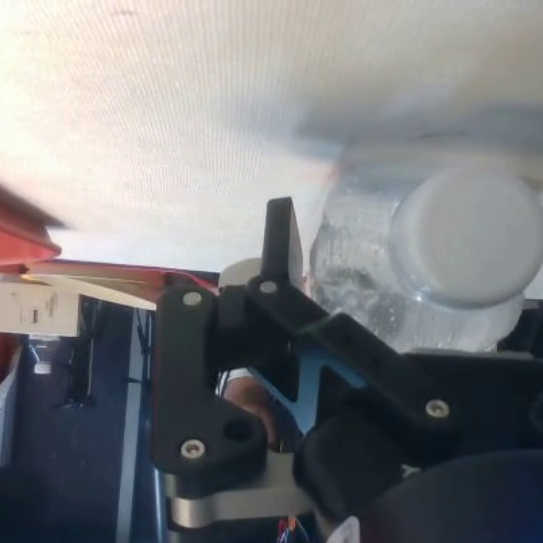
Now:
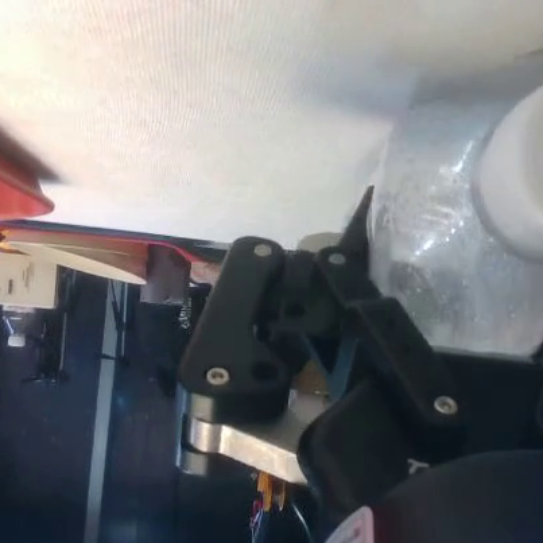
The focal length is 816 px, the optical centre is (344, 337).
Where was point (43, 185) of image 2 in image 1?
[51, 231]
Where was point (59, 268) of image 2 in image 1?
[81, 297]
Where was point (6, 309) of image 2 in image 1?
[32, 338]
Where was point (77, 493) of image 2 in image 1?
[107, 516]
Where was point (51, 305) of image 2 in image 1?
[74, 333]
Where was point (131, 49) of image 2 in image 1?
[103, 136]
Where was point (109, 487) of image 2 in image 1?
[138, 509]
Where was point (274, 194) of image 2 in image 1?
[258, 234]
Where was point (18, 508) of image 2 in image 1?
[49, 532]
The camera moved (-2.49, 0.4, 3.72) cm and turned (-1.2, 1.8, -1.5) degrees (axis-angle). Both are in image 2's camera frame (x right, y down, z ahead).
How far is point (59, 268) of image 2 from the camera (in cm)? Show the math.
Match in image 1: (81, 297)
Lens distortion: small
With the camera's turn undone = (81, 297) rotated by (1.2, -1.8, 1.5) degrees = (53, 272)
Shift in x = 53 - 59 = -6 px, too small to triangulate
Depth by eye ~ 151.5 cm
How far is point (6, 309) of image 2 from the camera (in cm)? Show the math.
Match in image 1: (32, 338)
Lens distortion: small
With the camera's turn undone = (32, 338) rotated by (1.2, -1.8, 1.5) degrees = (2, 312)
Shift in x = 2 - 6 = -4 px, too small to triangulate
Depth by eye ~ 169.5 cm
